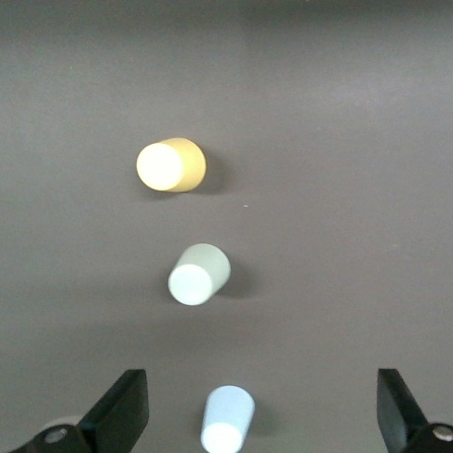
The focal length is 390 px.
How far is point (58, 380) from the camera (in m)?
0.635
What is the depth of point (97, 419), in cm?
11.8
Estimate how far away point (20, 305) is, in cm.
60.6
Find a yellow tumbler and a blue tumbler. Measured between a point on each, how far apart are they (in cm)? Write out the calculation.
Yellow tumbler: at (169, 165), depth: about 47.2 cm
Blue tumbler: at (226, 422), depth: about 55.8 cm
Difference across the image: about 35.3 cm
Depth difference = 55.8 - 47.2 = 8.6 cm
Distance = sqrt(difference across the image^2 + depth difference^2) = sqrt(35.3^2 + 8.6^2) = 36.3 cm
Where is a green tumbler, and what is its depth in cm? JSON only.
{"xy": [199, 276], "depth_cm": 50.0}
